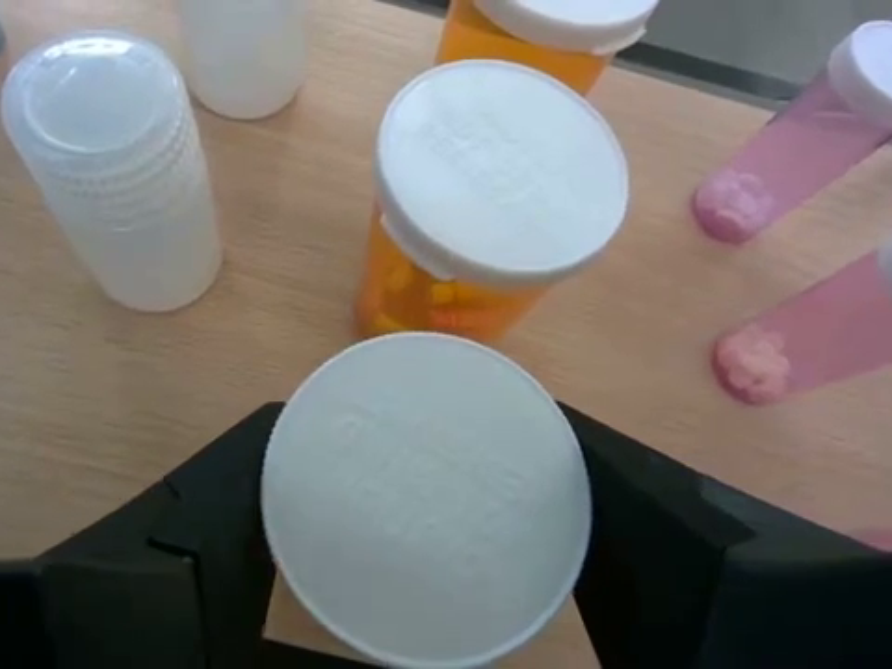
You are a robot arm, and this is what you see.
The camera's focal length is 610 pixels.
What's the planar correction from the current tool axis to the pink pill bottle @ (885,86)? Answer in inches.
4.0 inches to the right, then 2.4 inches up
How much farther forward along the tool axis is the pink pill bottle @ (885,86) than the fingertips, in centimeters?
4.6 centimeters
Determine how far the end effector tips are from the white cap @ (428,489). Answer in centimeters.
2.7 centimeters
